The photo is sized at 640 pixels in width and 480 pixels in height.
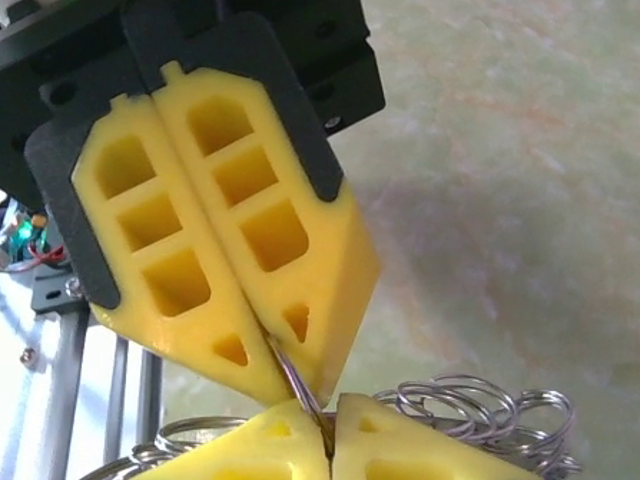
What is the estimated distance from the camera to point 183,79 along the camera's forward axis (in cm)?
10.3

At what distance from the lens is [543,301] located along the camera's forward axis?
312 millimetres

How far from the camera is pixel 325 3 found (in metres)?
0.134

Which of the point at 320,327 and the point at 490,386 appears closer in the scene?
the point at 320,327

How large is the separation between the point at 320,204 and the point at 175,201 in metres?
0.026

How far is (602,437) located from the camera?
0.864 ft

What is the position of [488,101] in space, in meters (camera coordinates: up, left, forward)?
(0.107, -0.130, 0.424)

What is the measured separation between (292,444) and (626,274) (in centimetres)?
29.4

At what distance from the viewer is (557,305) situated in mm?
309

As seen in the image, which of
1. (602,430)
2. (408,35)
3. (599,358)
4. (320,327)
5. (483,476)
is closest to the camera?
(483,476)

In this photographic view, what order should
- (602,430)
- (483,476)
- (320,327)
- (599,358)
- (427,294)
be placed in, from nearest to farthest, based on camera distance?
(483,476) < (320,327) < (602,430) < (599,358) < (427,294)

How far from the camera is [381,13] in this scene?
53.5 cm

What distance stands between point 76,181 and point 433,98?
0.377 metres

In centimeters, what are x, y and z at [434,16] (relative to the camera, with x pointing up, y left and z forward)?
(21.1, -10.8, 51.4)

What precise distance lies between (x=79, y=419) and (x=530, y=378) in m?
0.250

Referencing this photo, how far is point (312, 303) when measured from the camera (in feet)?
0.317

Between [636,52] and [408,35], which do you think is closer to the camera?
[636,52]

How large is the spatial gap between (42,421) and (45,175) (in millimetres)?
272

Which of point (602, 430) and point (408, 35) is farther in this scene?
point (408, 35)

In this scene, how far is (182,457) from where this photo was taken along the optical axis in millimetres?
74

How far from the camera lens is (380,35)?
512 millimetres

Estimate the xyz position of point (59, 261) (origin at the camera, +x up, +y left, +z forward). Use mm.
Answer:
(-15, 182, 390)

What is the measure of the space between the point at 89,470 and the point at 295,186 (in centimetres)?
27.0
